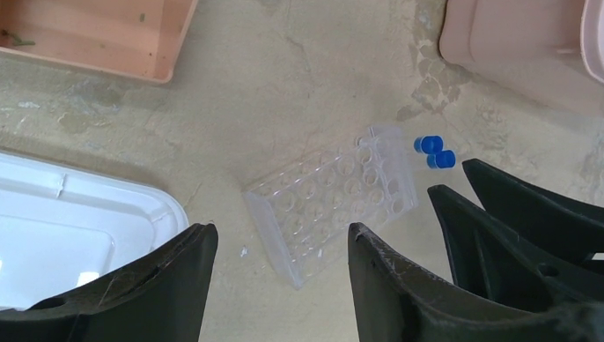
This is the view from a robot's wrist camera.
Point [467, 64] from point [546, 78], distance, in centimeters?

7 centimeters

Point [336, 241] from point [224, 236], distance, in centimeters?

10 centimeters

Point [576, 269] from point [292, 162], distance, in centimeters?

19 centimeters

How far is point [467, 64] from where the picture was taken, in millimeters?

354 millimeters

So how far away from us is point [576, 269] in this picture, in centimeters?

19 centimeters

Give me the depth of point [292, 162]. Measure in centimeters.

30 centimeters

